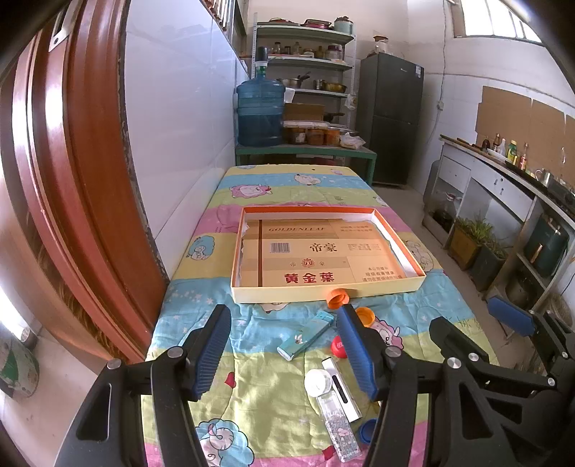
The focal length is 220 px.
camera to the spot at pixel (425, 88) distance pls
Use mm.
1508 mm

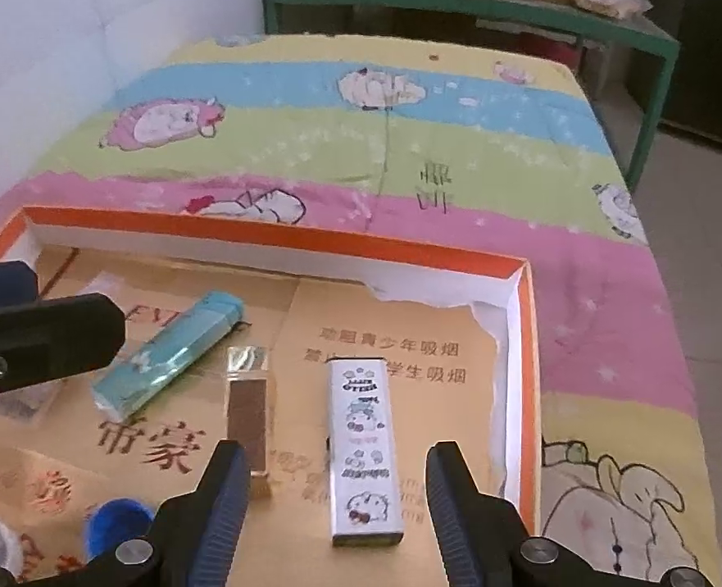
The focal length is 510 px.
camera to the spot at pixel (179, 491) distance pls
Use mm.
174 mm

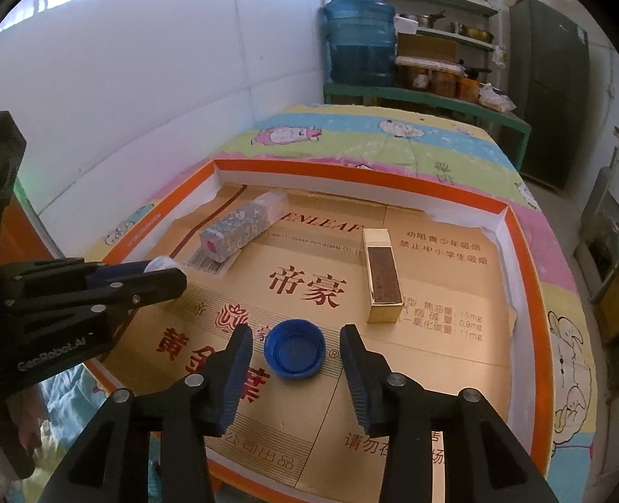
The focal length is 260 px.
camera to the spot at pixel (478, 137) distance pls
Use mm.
405 mm

